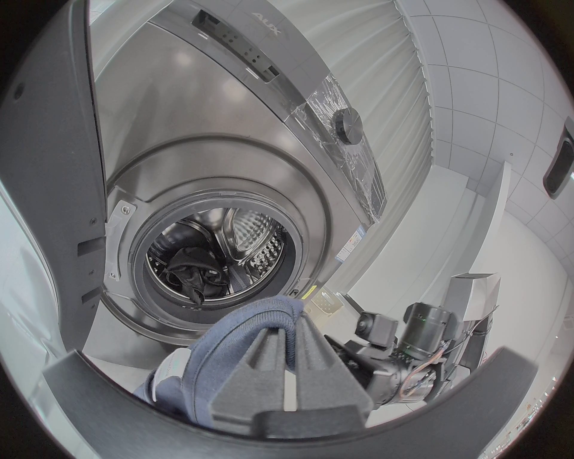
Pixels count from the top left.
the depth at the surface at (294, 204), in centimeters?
25.3 centimeters
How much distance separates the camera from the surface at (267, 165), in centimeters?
19.6 centimeters
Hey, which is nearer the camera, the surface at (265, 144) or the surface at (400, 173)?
the surface at (265, 144)
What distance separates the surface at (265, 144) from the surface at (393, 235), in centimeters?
257.9 centimeters
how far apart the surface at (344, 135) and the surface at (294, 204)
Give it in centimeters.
13.4 centimeters
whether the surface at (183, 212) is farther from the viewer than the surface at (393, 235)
no
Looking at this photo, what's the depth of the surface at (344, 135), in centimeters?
19.8 centimeters
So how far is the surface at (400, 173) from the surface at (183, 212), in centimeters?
196.4 centimeters
